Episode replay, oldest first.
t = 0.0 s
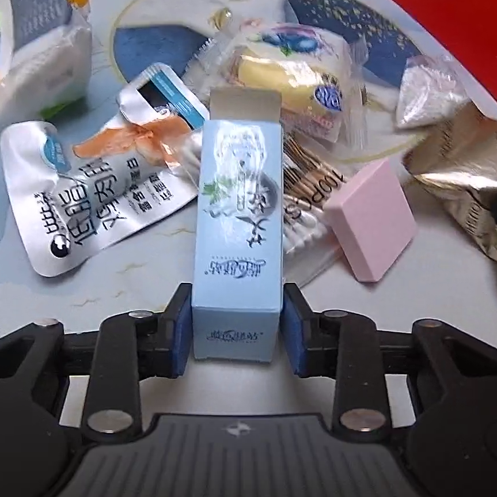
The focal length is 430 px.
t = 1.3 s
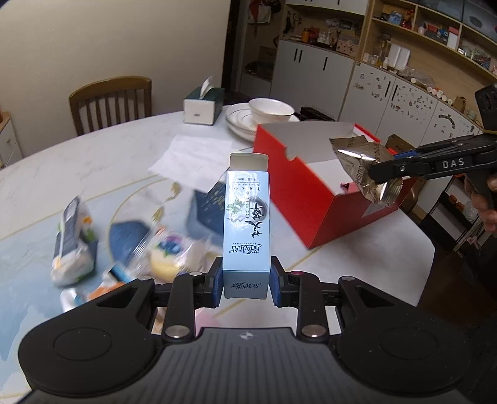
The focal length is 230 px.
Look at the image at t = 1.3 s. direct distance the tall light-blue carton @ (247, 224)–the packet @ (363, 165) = 144 mm.
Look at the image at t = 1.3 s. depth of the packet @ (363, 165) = 208 mm.
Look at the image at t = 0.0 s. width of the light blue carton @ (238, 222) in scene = 28 mm.
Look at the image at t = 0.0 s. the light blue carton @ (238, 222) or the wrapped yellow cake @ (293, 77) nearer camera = The light blue carton.
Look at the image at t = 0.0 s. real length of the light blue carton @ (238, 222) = 87 mm.
